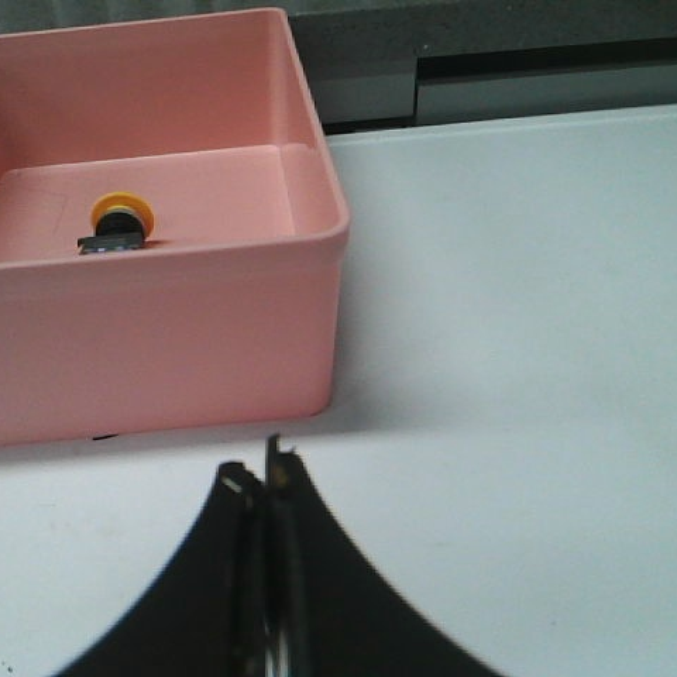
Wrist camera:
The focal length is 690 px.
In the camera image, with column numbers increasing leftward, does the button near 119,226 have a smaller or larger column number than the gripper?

Larger

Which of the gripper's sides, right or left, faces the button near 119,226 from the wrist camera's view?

Left

